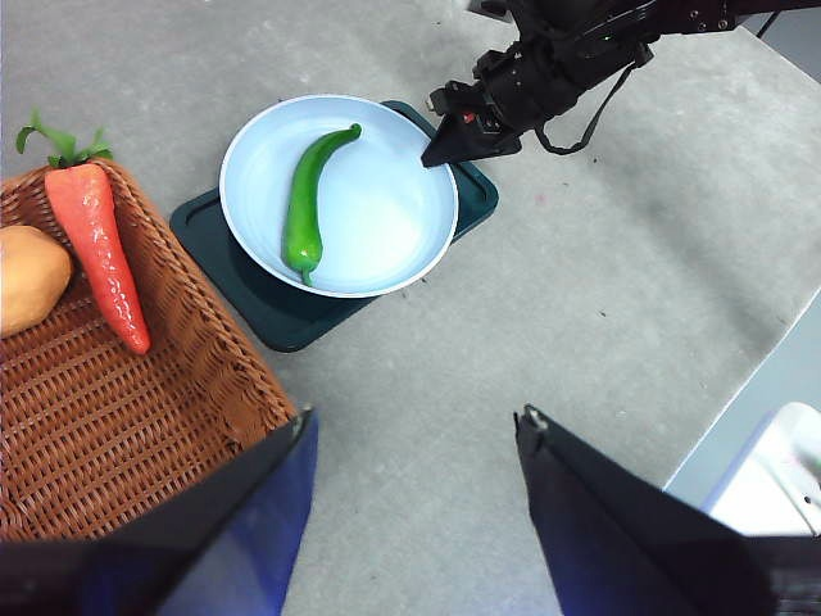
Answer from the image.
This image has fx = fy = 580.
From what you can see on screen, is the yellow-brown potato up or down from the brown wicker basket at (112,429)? up
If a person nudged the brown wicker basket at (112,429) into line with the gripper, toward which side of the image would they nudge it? right
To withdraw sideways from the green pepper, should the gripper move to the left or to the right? right
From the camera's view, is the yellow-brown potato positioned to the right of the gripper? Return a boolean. False
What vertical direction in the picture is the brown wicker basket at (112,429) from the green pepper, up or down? down
